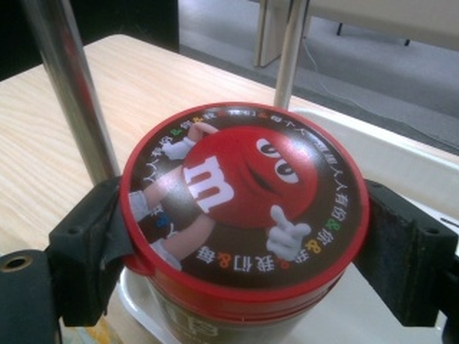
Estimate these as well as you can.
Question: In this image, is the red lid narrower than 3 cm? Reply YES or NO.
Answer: NO

